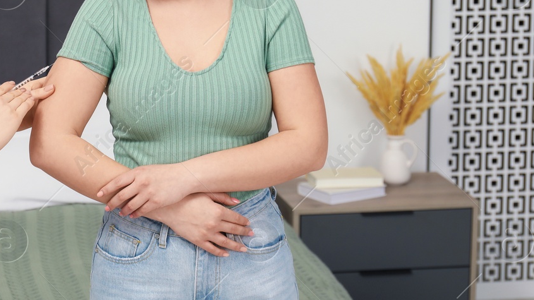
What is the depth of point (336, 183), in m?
3.23
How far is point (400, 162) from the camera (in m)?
3.36
